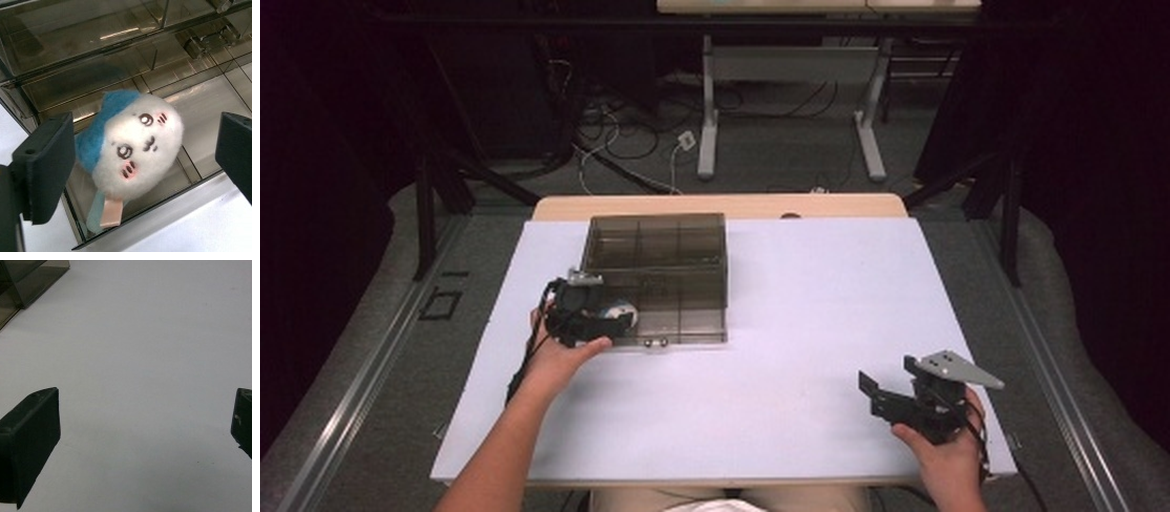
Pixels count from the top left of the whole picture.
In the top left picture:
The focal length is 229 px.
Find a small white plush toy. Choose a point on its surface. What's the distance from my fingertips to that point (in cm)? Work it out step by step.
Where the fingertips would meet: pixel (150, 130), depth ≈ 11.2 cm
Small white plush toy: pixel (133, 142), depth ≈ 11.7 cm
Forward = object depth - fingertip depth = 11.7 - 11.2 = 0.5 cm
Right of the fingertips ≈ -0.8 cm
Down from the fingertips ≈ 0.6 cm
Distance = √(forward² + right² + down²) = √(0.5² + (-0.8)² + 0.6²) = 1.1 cm
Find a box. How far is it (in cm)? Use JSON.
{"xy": [243, 79], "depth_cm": 18.5}
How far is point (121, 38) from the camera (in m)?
0.103
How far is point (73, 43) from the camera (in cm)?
9.4
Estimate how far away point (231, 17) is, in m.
0.126
